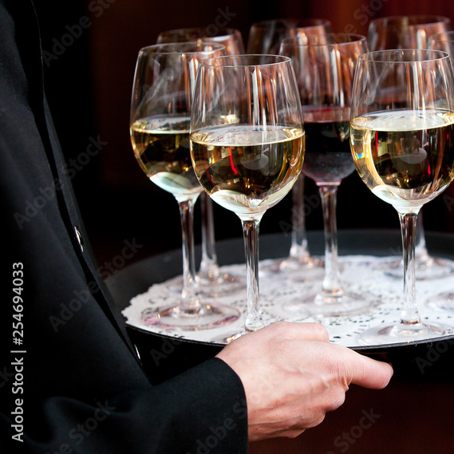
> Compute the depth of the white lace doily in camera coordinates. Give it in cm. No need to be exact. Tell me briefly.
Close to 97 centimeters.
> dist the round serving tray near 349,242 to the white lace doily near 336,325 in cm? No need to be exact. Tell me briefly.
Around 21 centimeters, point to point.
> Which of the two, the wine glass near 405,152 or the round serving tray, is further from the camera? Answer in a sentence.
The more distant is the round serving tray.
